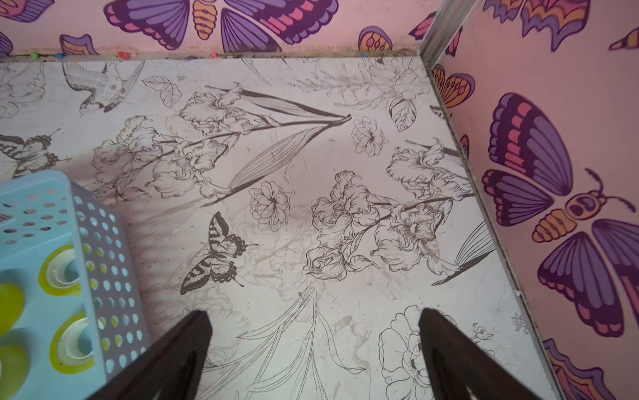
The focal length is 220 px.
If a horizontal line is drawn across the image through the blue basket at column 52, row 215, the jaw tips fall below it.
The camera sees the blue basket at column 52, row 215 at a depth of 22.6 centimetres.
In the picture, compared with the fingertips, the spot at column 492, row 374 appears lower.
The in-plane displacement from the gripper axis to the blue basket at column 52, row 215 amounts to 26.7 centimetres to the left and 2.9 centimetres down.
